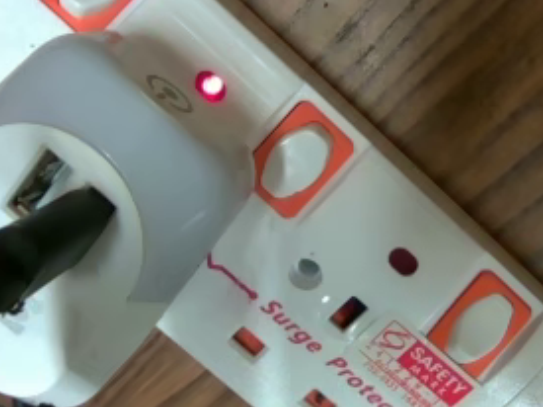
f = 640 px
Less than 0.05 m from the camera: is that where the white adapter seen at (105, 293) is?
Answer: No.
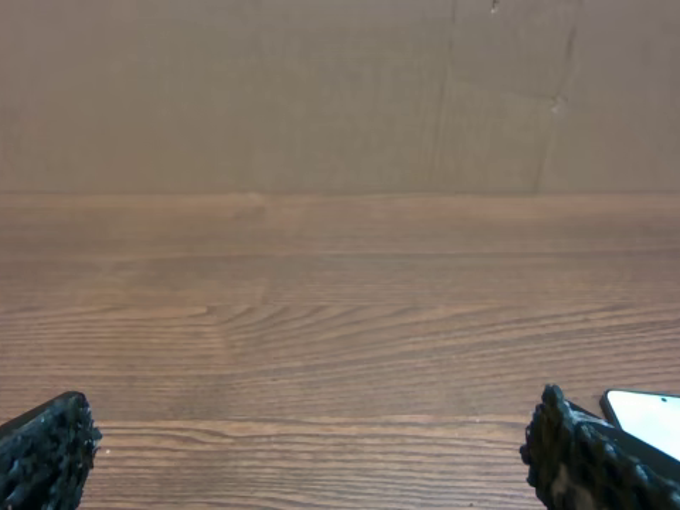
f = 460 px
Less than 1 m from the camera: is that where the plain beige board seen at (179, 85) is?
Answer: Yes.
